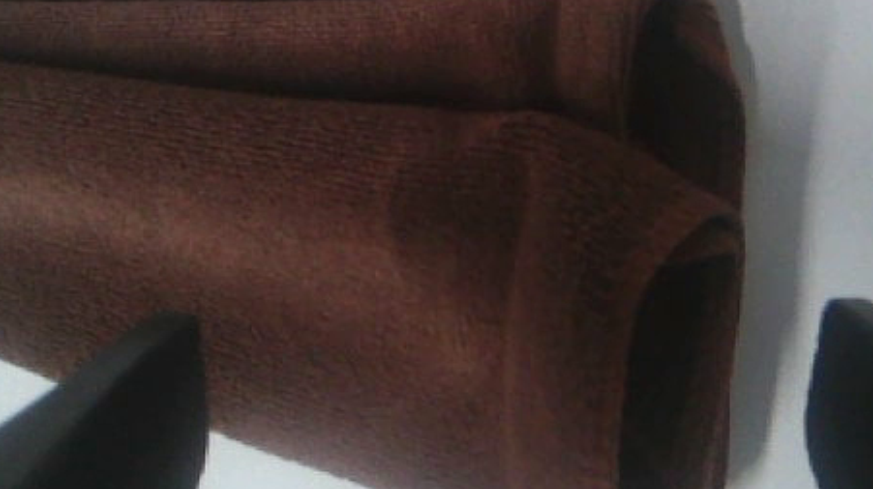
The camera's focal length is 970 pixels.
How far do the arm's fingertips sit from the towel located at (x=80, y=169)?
91 mm

